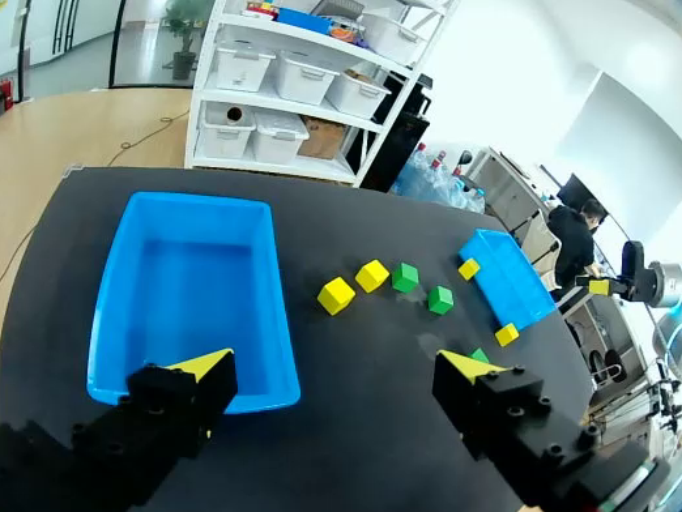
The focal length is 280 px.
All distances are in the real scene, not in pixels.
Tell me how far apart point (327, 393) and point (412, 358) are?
0.13 m

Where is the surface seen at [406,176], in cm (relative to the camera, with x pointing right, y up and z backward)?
(51.6, 61.5, -204.4)

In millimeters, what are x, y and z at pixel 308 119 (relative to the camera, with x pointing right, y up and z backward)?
(-195, 847, -1551)

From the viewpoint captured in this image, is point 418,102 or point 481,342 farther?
point 418,102

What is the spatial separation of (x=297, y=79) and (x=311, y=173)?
63.7cm

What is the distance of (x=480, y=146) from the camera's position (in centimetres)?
236.4

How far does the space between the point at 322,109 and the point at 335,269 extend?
1283 mm

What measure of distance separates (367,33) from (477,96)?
1.29 meters

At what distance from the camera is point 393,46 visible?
3.772 feet

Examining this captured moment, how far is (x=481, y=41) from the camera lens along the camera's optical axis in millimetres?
1498

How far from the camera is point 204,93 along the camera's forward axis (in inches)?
41.99

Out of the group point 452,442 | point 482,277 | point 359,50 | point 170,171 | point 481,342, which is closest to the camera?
point 452,442

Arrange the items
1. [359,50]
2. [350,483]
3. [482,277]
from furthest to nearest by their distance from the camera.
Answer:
[359,50], [482,277], [350,483]

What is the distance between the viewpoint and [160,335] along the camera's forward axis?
227 millimetres

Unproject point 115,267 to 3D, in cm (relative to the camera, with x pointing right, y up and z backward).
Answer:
(-20.6, -1.1, -18.9)

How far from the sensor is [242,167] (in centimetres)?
149.7

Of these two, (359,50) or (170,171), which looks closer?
(170,171)

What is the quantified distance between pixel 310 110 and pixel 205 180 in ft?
3.78

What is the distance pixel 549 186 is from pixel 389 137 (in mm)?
1858

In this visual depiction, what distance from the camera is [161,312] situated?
24.2 cm

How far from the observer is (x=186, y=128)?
1742 millimetres

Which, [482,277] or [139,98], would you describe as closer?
[482,277]

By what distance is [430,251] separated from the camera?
20.93 inches
